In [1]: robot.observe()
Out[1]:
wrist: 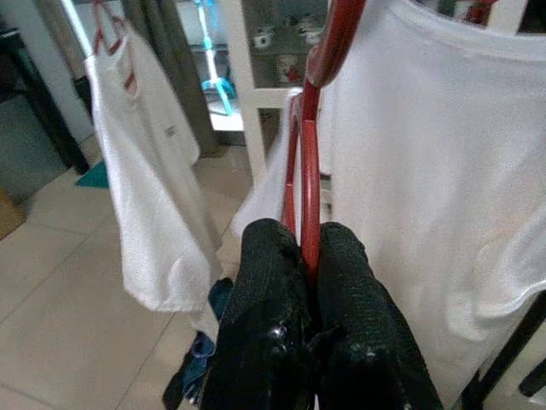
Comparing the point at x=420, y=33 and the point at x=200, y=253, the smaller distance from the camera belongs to the point at x=420, y=33.
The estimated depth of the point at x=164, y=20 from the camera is 128 centimeters.
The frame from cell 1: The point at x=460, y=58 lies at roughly 35 centimeters from the camera.
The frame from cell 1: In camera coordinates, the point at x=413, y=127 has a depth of 44 centimeters.
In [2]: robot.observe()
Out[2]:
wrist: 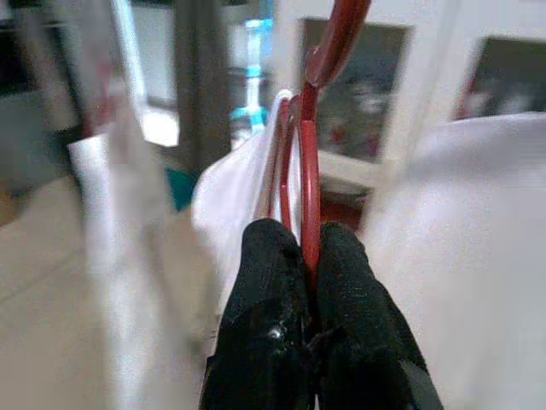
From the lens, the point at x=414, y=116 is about 74 centimeters away.
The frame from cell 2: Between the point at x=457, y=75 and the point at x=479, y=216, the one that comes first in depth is the point at x=479, y=216.
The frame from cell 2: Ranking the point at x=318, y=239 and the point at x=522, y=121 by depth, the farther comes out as the point at x=522, y=121.
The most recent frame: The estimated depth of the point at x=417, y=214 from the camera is 35 centimeters.
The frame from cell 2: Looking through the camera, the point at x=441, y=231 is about 33 centimeters away.
